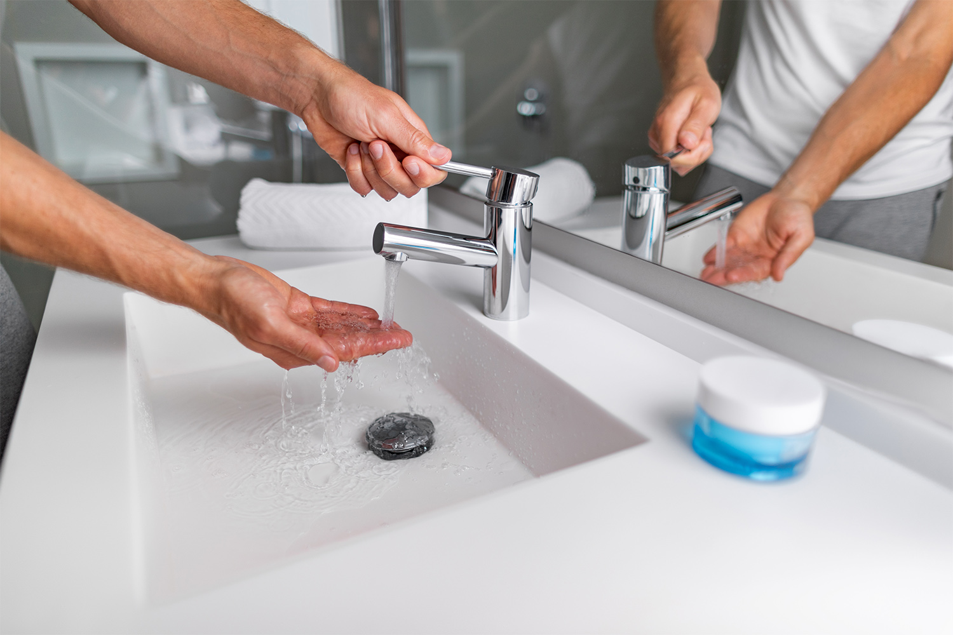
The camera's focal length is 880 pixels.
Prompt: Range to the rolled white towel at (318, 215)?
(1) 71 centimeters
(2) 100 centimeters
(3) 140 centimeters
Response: 2

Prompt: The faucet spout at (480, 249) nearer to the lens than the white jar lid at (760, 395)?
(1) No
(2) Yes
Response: 1

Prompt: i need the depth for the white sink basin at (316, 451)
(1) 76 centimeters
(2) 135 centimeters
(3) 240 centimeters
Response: 1

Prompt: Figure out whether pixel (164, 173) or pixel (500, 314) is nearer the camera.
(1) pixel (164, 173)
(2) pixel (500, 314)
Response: 2

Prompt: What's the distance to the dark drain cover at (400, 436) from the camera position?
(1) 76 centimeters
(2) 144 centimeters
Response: 1

